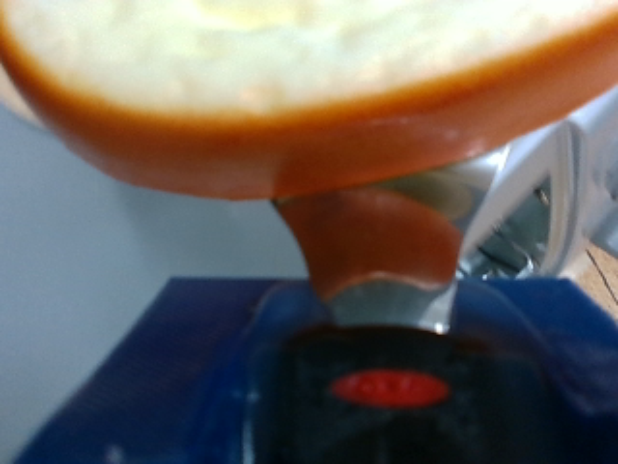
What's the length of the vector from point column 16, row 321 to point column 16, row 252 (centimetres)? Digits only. 2.4
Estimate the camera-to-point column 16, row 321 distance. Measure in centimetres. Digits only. 19.2
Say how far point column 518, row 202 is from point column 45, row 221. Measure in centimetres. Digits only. 16.8
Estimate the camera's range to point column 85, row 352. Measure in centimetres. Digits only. 18.5
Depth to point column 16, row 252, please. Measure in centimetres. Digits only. 20.0
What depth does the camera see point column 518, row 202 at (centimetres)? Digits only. 22.0
